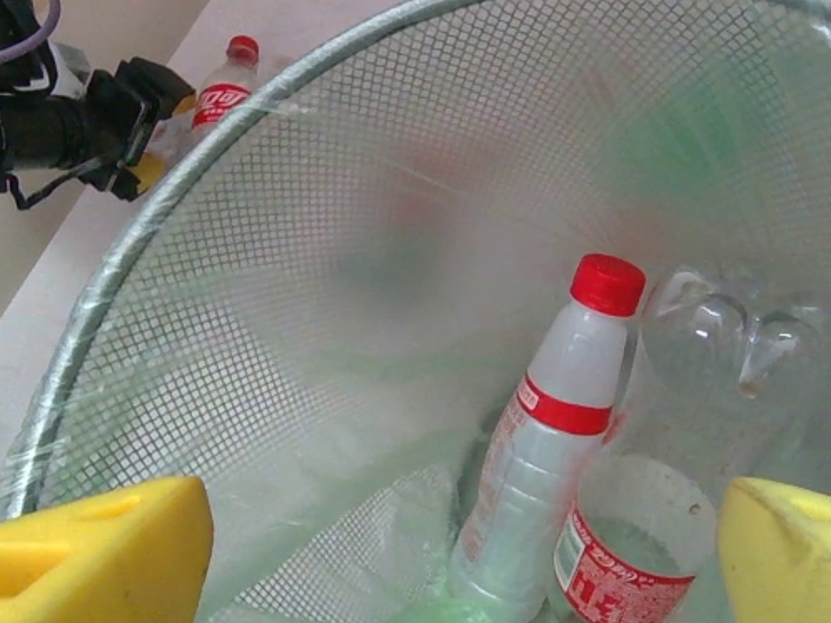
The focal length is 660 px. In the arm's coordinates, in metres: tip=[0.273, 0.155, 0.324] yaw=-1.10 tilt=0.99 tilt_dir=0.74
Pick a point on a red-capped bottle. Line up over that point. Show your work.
Red-capped bottle: pixel (551, 443)
Going straight down, the gripper lands at: (645, 574)
Error right in the image ≈ -0.037 m
Error up in the image ≈ 0.056 m
Image right, in the arm's axes = (cos(yaw), sin(yaw)) = (cos(-1.10), sin(-1.10)) = (0.454, -0.891)
Image up, in the arm's axes = (-sin(yaw), cos(yaw)) = (0.891, 0.454)
Move = error right × image right + error up × image up = -0.037 × (0.454, -0.891) + 0.056 × (0.891, 0.454) = (0.033, 0.058) m
Goal = tip + move = (0.273, 0.155) + (0.033, 0.058) = (0.306, 0.213) m
Distance to move = √(0.033² + 0.058²) = 0.067 m
Already lined up (within 0.02 m)? 0.067 ≥ 0.02, so no
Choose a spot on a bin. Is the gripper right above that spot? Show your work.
Bin: pixel (426, 17)
Going straight down, the gripper lands at: (645, 574)
Error right in the image ≈ -0.028 m
Error up in the image ≈ 0.151 m
Image right, in the arm's axes = (cos(yaw), sin(yaw)) = (cos(-1.10), sin(-1.10)) = (0.454, -0.891)
Image up, in the arm's axes = (-sin(yaw), cos(yaw)) = (0.891, 0.454)
Move = error right × image right + error up × image up = -0.028 × (0.454, -0.891) + 0.151 × (0.891, 0.454) = (0.122, 0.094) m
Goal = tip + move = (0.273, 0.155) + (0.122, 0.094) = (0.395, 0.249) m
Distance to move = √(0.122² + 0.094²) = 0.154 m
Lined up (within 0.02 m)? 0.154 ≥ 0.02, so no
